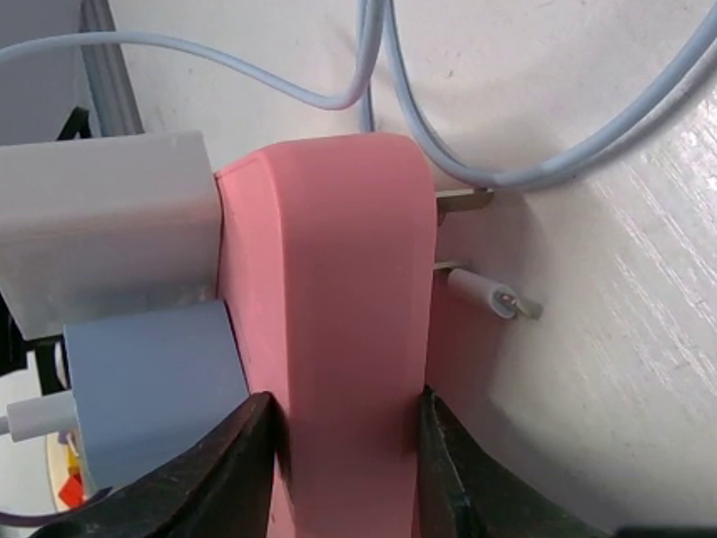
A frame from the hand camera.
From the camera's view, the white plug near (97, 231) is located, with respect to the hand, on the left.
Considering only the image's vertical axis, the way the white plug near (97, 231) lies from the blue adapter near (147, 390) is up.
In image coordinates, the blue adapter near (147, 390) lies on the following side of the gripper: left.
